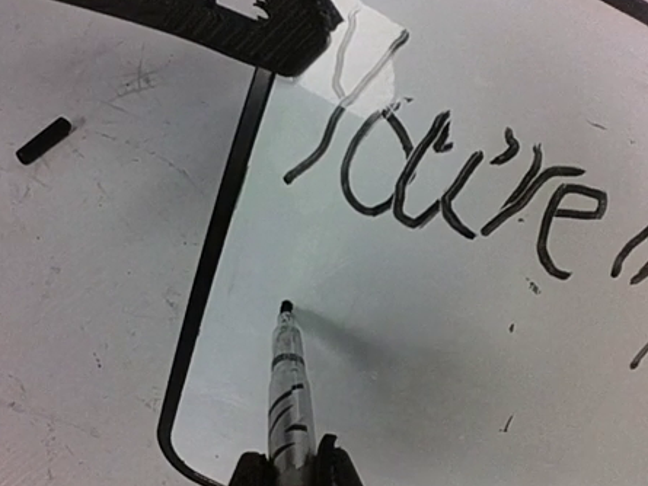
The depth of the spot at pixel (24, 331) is 22.3 cm.
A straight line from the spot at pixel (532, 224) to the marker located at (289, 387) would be 7.6 cm long.
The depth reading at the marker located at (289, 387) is 11.2 cm.
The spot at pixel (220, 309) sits 15.4 cm from the camera.
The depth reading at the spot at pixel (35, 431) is 19.6 cm.
